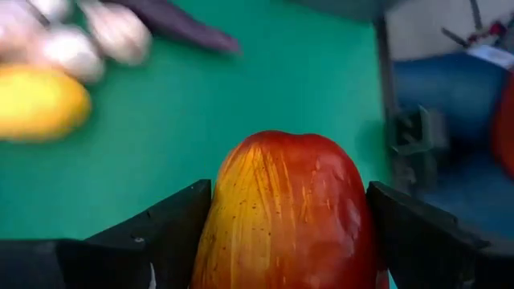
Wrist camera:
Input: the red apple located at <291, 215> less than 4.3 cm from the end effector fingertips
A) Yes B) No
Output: A
